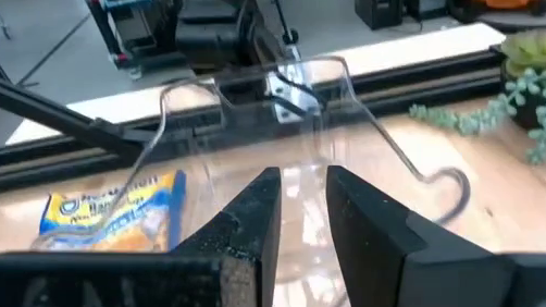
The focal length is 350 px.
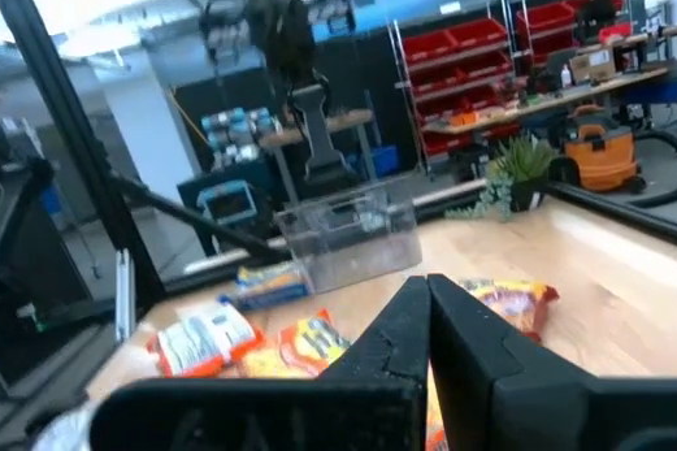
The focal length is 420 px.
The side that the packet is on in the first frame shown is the left.
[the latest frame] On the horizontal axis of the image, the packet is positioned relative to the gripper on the left.
